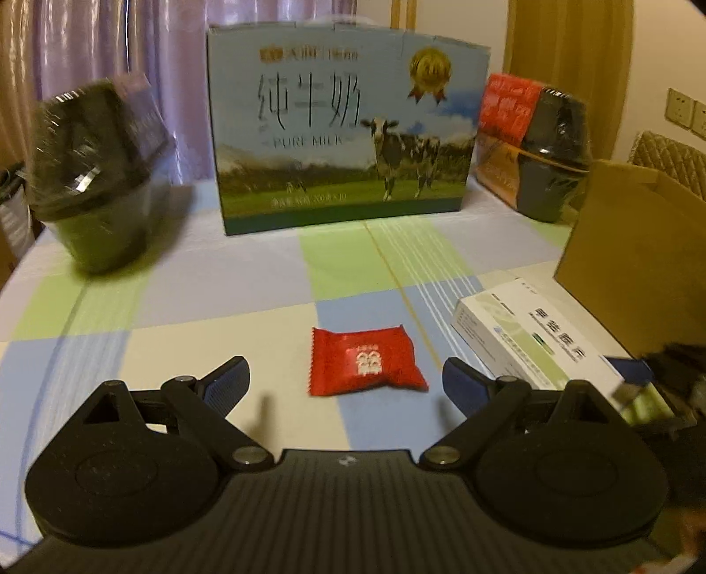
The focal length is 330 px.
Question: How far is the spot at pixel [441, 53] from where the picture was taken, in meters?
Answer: 0.249 meters or so.

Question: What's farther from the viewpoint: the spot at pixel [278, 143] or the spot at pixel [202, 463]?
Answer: That's the spot at pixel [278, 143].

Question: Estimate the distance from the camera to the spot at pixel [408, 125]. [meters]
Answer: It's roughly 0.291 meters from the lens.

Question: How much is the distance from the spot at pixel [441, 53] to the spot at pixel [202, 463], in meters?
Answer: That's roughly 0.341 meters.

